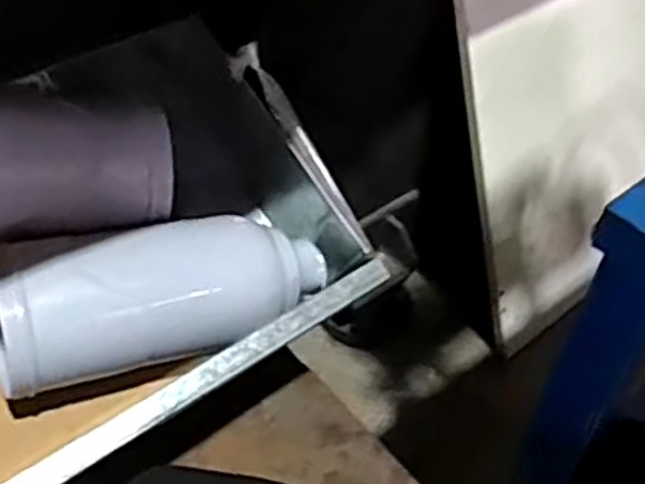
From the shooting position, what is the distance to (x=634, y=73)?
1.293 m

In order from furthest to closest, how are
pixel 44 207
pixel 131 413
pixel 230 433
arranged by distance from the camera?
pixel 230 433, pixel 44 207, pixel 131 413

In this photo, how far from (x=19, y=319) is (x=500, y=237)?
0.700m

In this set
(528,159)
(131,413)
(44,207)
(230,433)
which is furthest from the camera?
(528,159)

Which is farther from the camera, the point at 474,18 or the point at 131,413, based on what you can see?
the point at 474,18

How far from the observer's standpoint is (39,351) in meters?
0.782

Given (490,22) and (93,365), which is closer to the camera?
(93,365)

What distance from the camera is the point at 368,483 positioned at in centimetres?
97.0

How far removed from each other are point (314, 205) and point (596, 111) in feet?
1.626

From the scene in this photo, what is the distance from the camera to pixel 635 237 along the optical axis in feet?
1.868

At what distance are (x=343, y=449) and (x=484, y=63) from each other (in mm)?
527

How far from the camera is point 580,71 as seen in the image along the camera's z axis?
4.008 feet

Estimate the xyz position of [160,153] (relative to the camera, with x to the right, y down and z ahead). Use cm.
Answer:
(-17.4, -9.5, 88.2)

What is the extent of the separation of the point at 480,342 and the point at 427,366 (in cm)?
10.1

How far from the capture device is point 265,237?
927mm

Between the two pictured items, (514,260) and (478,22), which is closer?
(478,22)

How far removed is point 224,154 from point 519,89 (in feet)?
1.422

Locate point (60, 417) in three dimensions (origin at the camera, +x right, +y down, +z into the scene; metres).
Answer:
(-0.282, 0.189, 0.878)

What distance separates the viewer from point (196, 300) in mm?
870

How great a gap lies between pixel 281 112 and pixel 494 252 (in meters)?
0.439

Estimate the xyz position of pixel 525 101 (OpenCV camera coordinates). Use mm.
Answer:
(287, -199, 1162)

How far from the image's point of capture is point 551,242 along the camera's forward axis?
49.97 inches

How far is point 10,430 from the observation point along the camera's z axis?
2.808 feet
